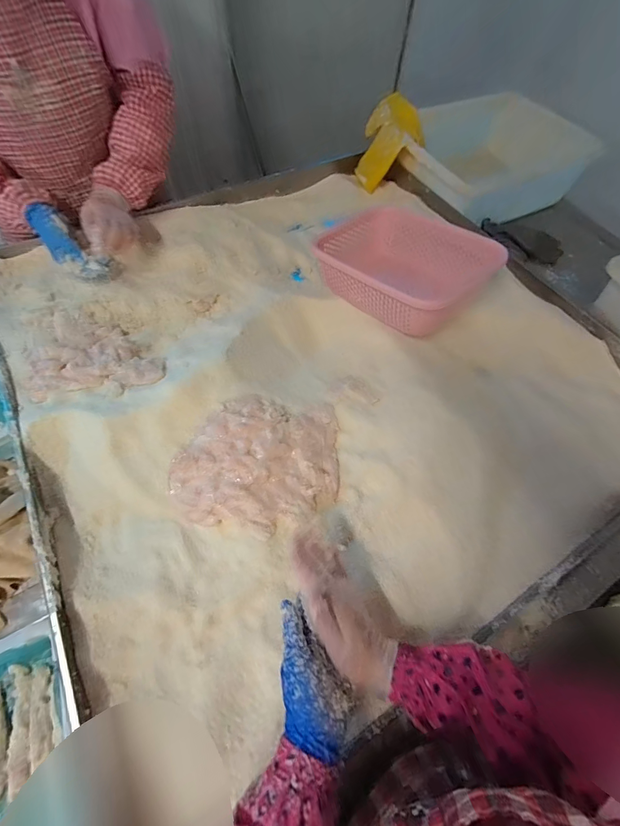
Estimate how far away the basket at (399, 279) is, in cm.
71.9
